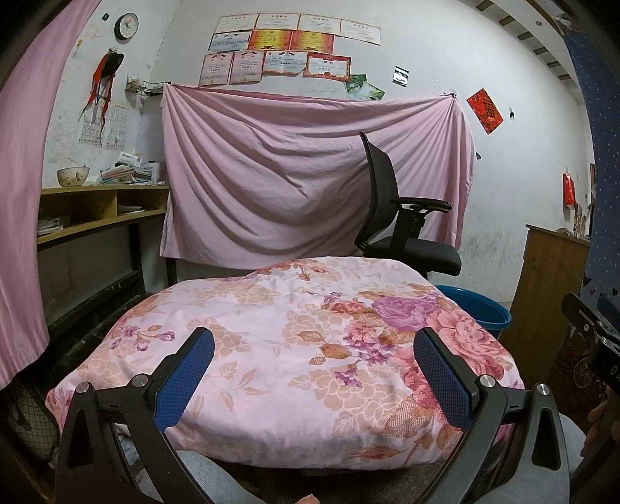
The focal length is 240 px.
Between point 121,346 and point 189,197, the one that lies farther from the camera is point 189,197.
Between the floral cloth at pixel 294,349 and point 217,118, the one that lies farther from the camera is point 217,118.
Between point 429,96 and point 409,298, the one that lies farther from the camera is point 429,96.
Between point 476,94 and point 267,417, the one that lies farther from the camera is point 476,94.
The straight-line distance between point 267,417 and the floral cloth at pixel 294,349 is ten centimetres.
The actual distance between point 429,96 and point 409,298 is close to one hundred fifty-three centimetres.
